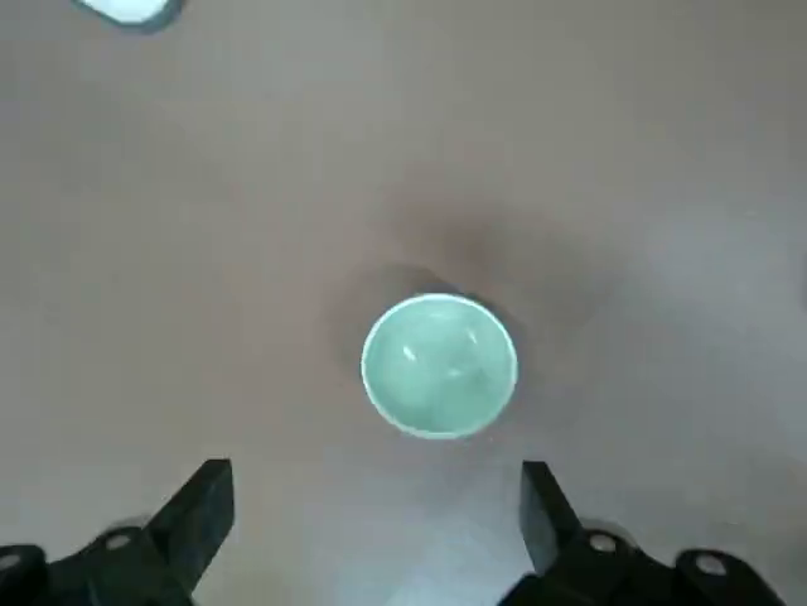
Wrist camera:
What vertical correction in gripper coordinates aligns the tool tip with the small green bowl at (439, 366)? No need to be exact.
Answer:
Down: 0.03m
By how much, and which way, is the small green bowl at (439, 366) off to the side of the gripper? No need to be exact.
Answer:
Right: 0.03m
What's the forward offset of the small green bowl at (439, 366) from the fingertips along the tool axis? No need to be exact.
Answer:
0.26m
